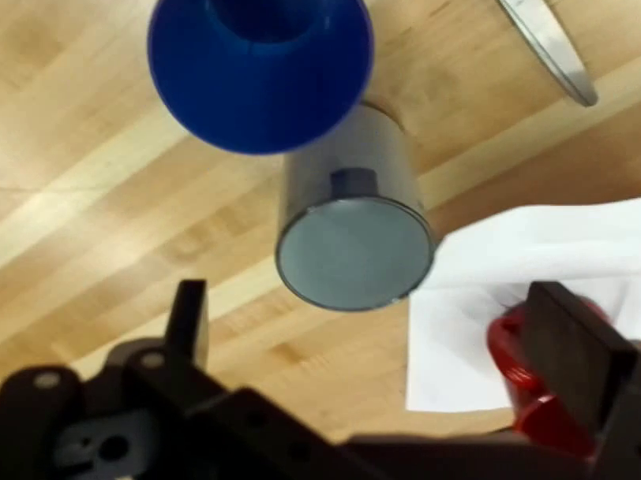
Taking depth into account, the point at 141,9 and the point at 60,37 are 49 mm apart.
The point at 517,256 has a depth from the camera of 349 mm.
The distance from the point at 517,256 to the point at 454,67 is 115 mm.
